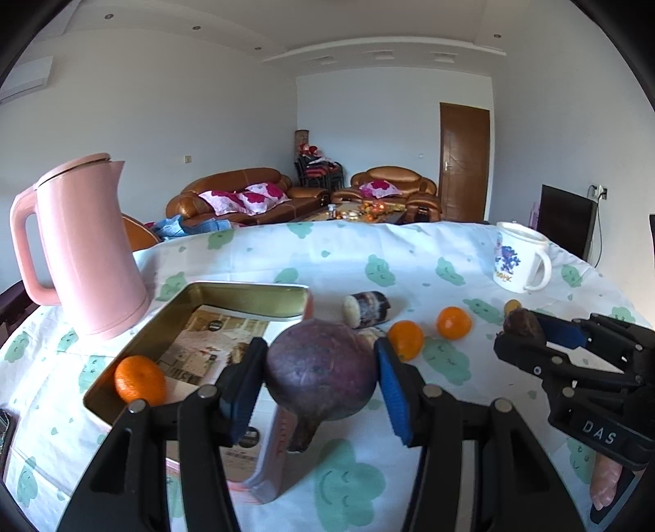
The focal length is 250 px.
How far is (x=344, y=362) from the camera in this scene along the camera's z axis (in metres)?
0.093

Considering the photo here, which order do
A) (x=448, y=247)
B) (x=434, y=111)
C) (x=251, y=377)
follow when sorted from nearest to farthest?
(x=251, y=377), (x=448, y=247), (x=434, y=111)

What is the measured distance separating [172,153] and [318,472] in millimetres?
2988

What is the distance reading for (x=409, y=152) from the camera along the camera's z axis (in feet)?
11.921

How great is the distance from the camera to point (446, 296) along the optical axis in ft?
1.045

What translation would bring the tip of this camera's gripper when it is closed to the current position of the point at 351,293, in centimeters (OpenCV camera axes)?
(4.2, -1.7, 20.7)

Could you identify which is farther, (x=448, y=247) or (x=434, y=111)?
(x=434, y=111)

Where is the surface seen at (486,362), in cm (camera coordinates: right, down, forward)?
(16.8, 8.3, 20.3)

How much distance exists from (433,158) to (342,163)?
162.6cm

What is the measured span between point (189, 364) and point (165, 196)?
2698 mm

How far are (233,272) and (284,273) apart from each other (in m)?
0.079

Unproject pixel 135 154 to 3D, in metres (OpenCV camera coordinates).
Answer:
(-1.827, -1.239, 1.729)

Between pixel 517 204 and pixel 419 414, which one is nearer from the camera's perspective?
pixel 419 414

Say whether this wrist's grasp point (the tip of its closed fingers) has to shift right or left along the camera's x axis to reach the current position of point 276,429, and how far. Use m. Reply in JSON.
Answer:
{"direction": "left", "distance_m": 0.025}

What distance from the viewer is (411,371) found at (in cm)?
8.8

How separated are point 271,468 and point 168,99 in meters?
3.152

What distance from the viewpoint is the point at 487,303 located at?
0.299 meters

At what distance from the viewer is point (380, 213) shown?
2065mm

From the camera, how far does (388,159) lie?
12.522 ft

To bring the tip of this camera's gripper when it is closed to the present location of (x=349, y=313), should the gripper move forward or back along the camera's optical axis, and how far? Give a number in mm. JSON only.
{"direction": "forward", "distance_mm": 138}

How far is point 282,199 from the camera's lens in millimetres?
3078

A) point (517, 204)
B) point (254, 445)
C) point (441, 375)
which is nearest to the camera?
point (254, 445)

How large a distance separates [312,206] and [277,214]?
0.779m

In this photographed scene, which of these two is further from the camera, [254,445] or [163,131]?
[163,131]

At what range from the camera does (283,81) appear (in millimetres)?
3411

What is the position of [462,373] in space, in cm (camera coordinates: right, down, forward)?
(13.3, 8.8, 19.6)

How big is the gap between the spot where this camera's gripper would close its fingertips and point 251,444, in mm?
97
